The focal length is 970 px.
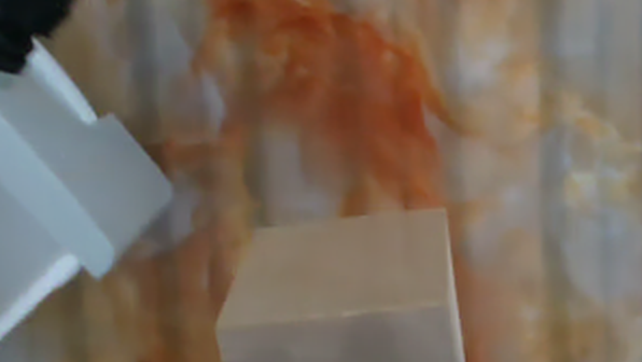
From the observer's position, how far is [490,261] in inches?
15.58

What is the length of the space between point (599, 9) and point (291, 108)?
0.127 m

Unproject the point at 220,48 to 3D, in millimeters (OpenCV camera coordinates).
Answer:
(-40, -53, 387)

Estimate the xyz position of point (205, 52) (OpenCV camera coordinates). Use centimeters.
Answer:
(-4.6, -5.1, 38.7)

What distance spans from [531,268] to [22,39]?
0.214 m

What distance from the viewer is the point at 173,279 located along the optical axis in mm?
409

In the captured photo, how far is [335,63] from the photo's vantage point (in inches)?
15.11

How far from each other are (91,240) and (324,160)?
11.5 centimetres

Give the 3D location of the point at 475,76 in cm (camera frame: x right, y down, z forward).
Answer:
(6.1, -4.1, 38.0)

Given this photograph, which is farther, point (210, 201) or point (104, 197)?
point (210, 201)

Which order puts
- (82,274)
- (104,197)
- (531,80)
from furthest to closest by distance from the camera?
(82,274), (531,80), (104,197)

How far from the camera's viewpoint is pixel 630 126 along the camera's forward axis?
38.0 centimetres

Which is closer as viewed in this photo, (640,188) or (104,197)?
(104,197)

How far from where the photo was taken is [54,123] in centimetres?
33.4

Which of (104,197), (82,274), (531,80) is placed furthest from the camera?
(82,274)

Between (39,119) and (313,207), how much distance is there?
11.9 centimetres

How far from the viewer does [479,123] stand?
384 mm

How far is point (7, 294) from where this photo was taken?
413 mm

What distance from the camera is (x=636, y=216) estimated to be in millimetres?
387

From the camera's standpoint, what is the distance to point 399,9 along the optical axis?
14.85 inches

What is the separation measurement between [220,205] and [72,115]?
0.250 feet

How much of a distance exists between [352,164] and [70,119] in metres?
0.111

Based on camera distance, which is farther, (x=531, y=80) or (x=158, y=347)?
(x=158, y=347)
